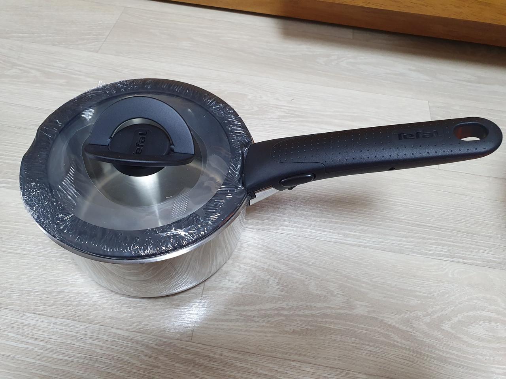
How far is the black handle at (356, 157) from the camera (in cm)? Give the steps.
Endpoints: (244, 171), (499, 127)
True span ≈ 19.6 cm
Apparent span = √((499 - 244)² + (171 - 127)²) = 259 px
Focal length ≈ 380 px
Depth = focal length × true span / apparent span = 380 × 19.6 / 259 = 28.8 cm
